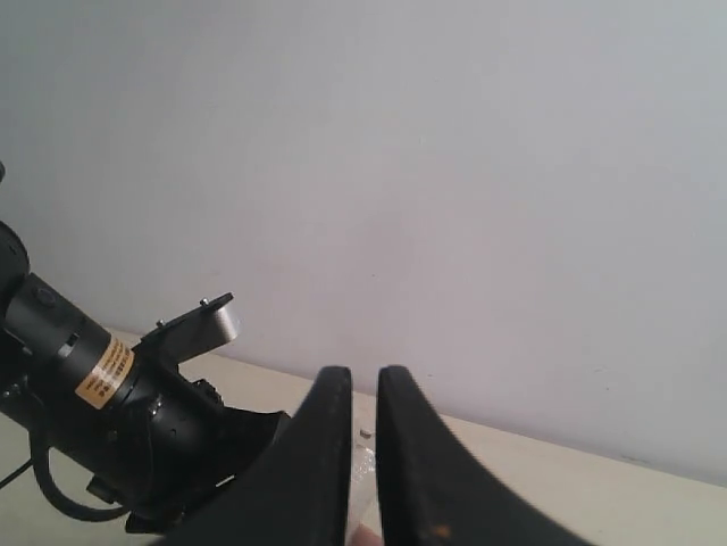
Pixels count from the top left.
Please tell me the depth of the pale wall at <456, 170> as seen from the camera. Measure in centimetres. 66.1 cm
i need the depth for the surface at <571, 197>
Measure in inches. 24.8 in
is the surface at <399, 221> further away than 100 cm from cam no
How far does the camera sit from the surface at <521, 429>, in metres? 0.716 m
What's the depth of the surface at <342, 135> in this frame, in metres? 0.691 m
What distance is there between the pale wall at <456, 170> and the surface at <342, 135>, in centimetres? 14.6 cm
